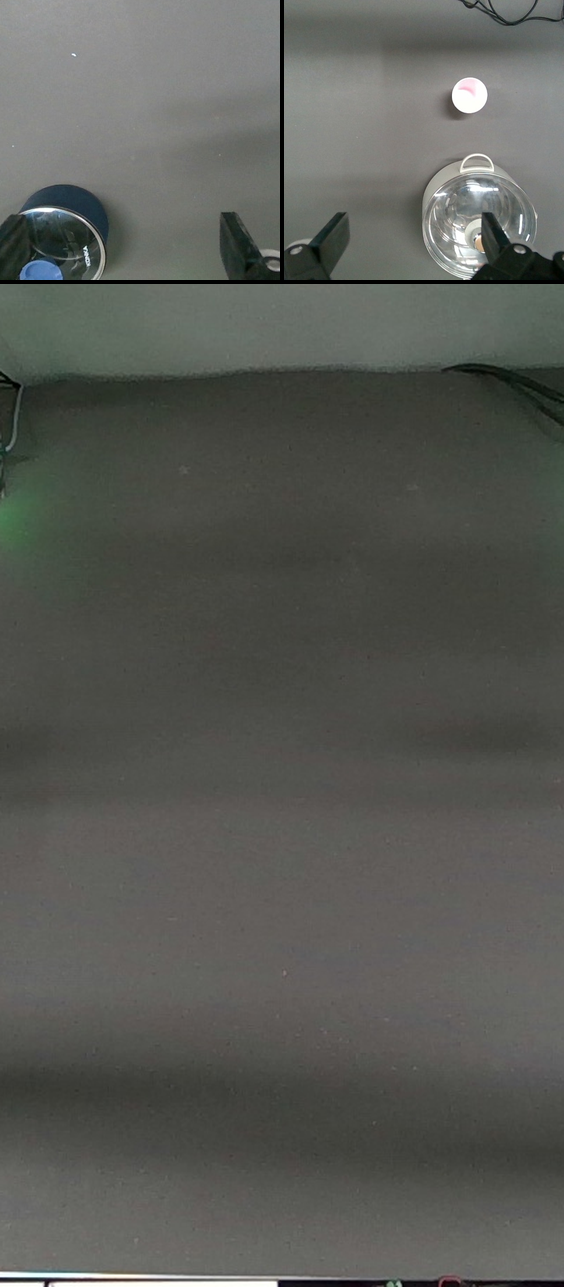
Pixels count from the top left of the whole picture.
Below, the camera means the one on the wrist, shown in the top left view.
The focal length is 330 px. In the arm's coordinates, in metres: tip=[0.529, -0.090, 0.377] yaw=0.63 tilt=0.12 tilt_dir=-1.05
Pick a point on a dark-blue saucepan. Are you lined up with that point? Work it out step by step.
Dark-blue saucepan: pixel (65, 243)
Where the gripper would land: (142, 100)
Error right in the image ≈ -0.124 m
Error up in the image ≈ -0.213 m
Image right, in the arm's axes = (cos(yaw), sin(yaw)) = (cos(0.63), sin(0.63)) = (0.808, 0.589)
Image up, in the arm's axes = (-sin(yaw), cos(yaw)) = (-0.589, 0.808)
Move = error right × image right + error up × image up = -0.124 × (0.808, 0.589) + (-0.213) × (-0.589, 0.808) = (0.025, -0.245) m
Goal = tip + move = (0.529, -0.090) + (0.025, -0.245) = (0.554, -0.335) m
Distance to move = √(0.025² + (-0.245)²) = 0.246 m
Lined up (within 0.02 m)? 0.246 ≥ 0.02, so no
